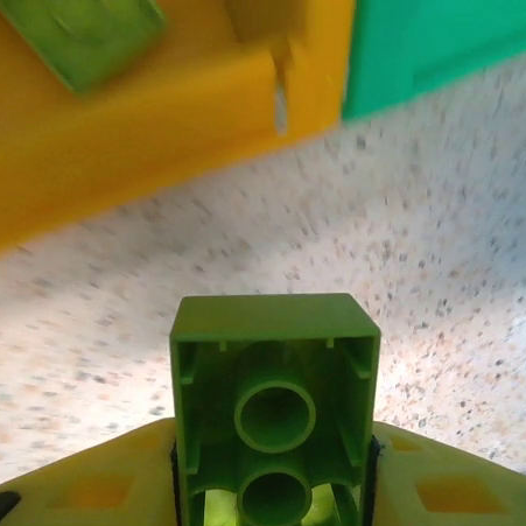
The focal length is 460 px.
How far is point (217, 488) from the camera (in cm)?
8.0
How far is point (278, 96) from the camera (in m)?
0.102
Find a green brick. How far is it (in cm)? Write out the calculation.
Pixel: (274, 372)
Edge pixels: (179, 426), (371, 426)
Span in the image = 371 - 179 = 192 px
Physical span ≈ 3.2 cm
Depth = focal length · physical span / span in the image = 460 · 3.2 / 192 = 7.7 cm
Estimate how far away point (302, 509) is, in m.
0.081
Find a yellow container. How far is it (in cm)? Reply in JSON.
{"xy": [5, 158], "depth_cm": 8.9}
